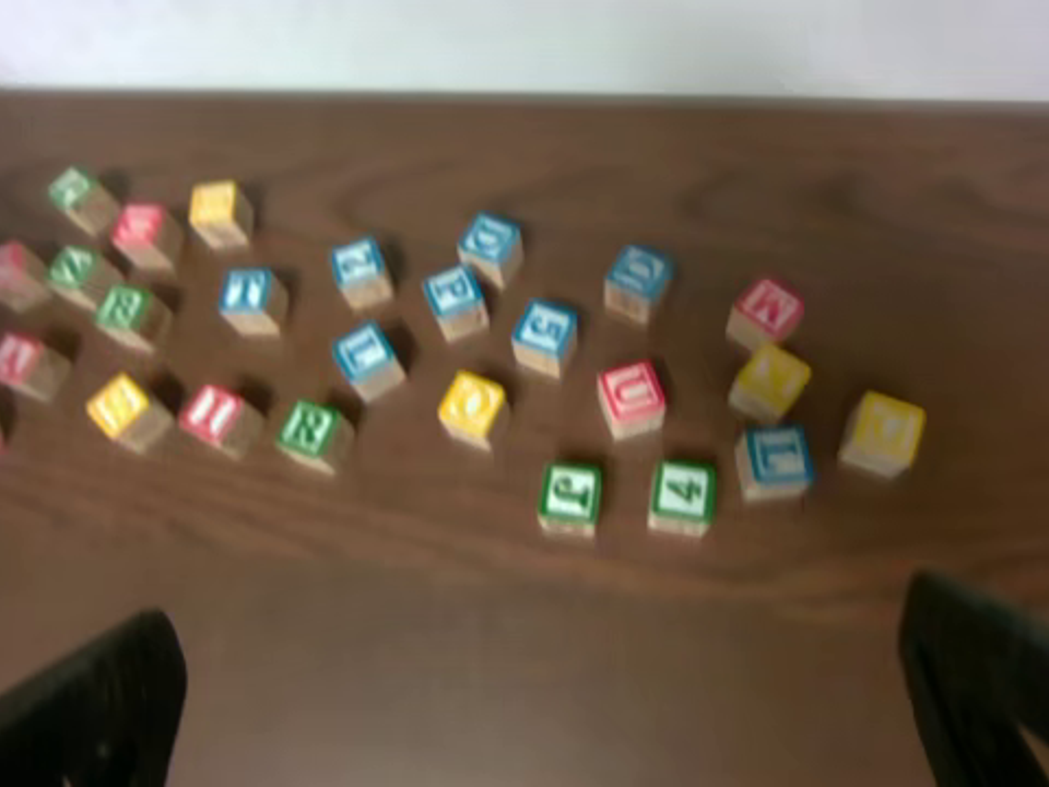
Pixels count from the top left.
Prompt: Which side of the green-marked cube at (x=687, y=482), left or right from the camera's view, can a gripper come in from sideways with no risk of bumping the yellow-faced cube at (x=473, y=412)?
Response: right

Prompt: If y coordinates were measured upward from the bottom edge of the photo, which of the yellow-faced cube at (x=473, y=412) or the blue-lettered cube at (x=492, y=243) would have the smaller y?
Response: the yellow-faced cube

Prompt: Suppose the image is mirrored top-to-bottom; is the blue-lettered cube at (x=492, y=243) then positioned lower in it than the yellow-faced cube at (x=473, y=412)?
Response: yes

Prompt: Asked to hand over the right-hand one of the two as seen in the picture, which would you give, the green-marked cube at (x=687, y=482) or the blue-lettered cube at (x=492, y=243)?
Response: the green-marked cube

